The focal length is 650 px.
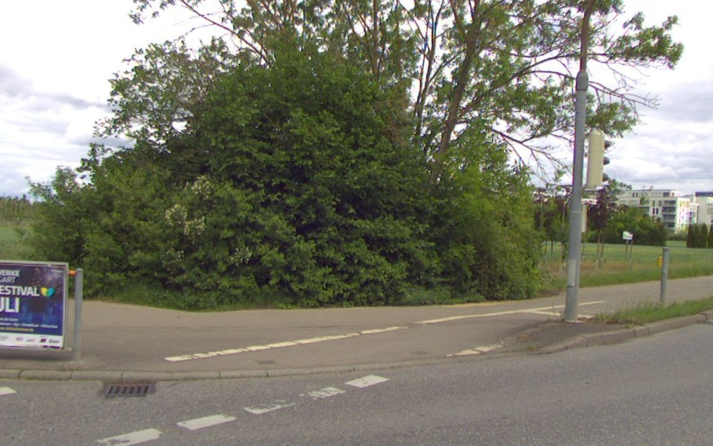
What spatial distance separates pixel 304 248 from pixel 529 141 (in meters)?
12.1

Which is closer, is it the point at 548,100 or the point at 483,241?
the point at 483,241

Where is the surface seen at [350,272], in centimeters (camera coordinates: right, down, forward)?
(-16, 105, 1443)

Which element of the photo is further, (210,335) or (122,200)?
(122,200)

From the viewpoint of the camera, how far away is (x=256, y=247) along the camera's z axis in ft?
43.4

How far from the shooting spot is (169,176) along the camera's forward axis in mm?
14522

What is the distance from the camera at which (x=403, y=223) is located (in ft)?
49.9

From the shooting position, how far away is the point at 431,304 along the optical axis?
1480cm

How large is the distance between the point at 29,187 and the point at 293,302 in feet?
23.5

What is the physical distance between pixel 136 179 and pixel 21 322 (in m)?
6.48

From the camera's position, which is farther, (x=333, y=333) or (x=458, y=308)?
(x=458, y=308)

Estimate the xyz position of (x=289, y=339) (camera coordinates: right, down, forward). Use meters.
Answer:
(-0.93, 1.52, 8.81)

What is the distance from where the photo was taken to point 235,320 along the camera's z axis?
34.9 feet

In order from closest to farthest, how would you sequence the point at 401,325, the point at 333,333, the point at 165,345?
1. the point at 165,345
2. the point at 333,333
3. the point at 401,325

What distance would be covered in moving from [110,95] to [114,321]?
6.29 meters

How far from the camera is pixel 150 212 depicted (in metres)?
13.5

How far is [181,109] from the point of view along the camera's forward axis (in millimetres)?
16458

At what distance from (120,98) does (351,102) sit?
5090 mm

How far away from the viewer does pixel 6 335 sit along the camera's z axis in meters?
6.76

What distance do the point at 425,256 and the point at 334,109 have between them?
3937mm

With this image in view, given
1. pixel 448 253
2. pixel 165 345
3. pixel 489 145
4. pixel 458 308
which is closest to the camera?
pixel 165 345

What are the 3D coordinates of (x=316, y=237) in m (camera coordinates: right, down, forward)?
(-0.87, 0.29, 13.97)

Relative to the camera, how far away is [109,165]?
14.4 m
